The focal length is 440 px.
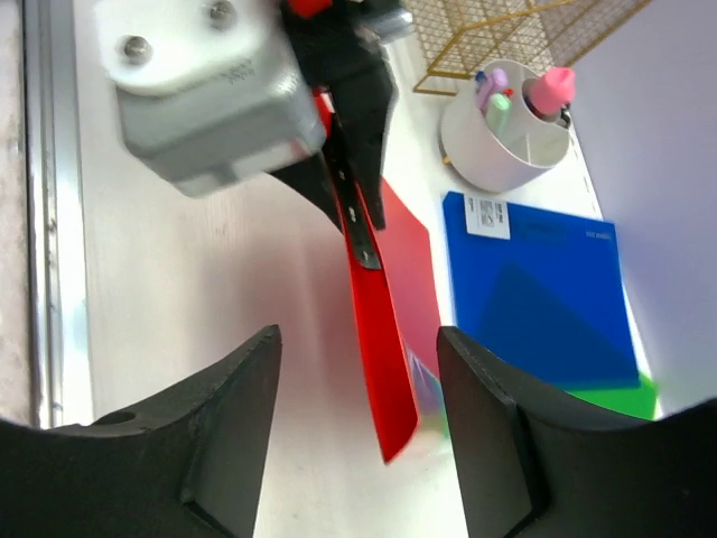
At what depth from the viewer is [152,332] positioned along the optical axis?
1.234 feet

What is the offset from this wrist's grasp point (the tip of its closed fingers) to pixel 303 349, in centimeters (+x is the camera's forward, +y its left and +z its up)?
(27.8, 5.7, -5.1)

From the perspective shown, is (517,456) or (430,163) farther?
(430,163)

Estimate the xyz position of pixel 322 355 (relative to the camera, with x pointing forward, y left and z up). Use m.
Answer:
(0.433, 0.041, -0.082)

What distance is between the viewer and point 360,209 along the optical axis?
0.216 meters

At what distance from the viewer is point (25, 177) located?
1.195 feet

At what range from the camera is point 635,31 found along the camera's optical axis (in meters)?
0.624

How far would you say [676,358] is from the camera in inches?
23.94

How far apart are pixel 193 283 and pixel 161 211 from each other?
74mm

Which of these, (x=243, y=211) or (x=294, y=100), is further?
(x=243, y=211)

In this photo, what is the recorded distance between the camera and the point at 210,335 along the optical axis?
0.395 metres

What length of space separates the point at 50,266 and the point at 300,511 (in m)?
0.297

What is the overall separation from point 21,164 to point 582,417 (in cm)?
45.2

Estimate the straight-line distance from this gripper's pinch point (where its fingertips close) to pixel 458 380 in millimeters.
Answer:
40

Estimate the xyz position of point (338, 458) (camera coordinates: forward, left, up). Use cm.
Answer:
(41.1, 2.4, -17.5)

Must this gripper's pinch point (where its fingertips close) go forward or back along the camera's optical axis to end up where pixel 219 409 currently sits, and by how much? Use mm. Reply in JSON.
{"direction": "back", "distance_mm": 62}

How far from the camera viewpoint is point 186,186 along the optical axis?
11.3cm

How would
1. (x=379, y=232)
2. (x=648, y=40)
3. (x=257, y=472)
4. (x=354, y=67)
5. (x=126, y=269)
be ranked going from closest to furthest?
(x=257, y=472) → (x=354, y=67) → (x=379, y=232) → (x=126, y=269) → (x=648, y=40)

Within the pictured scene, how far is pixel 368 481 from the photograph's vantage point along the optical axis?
1.368ft

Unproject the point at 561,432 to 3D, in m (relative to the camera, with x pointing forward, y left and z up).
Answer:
(0.060, -0.027, -0.022)

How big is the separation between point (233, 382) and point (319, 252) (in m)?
0.369

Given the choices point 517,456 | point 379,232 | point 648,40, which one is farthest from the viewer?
point 648,40

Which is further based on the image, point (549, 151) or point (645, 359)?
point (645, 359)

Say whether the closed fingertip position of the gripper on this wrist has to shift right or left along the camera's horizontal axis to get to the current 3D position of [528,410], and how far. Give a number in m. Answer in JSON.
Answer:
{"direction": "right", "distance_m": 0.031}

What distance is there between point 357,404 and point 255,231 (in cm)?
19.9

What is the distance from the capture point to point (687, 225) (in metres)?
0.583

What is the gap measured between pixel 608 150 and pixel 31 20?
73.6cm
